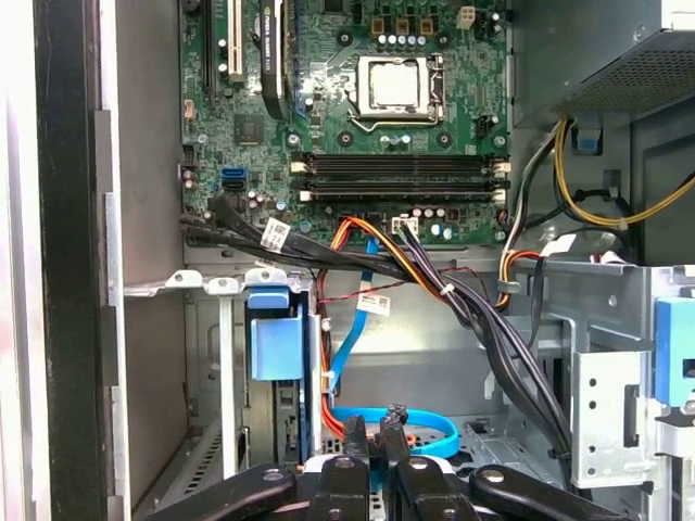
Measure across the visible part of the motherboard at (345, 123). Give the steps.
True size ≈ 24.3 cm
Edges: (182, 123), (506, 123)
Apparent size = 506 - 182 = 324 px
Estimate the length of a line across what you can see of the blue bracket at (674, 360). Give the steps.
True size ≈ 4.6 cm
Edges: (674, 297), (674, 406)
Apparent size = 406 - 297 = 109 px
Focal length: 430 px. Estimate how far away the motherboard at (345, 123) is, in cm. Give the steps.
Distance from the camera = focal length * true size / apparent size = 430 * 24.3 / 324 = 32.2 cm
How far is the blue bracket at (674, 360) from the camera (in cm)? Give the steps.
Distance from the camera = focal length * true size / apparent size = 430 * 4.6 / 109 = 18.1 cm
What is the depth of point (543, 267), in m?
0.268
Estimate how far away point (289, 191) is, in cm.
31.8
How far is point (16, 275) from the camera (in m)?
0.327
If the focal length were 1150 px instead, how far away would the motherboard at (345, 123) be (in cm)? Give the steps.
Distance from the camera = focal length * true size / apparent size = 1150 * 24.3 / 324 = 86.2 cm
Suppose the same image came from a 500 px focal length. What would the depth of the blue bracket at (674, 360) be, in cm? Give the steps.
Distance from the camera = focal length * true size / apparent size = 500 * 4.6 / 109 = 21.1 cm
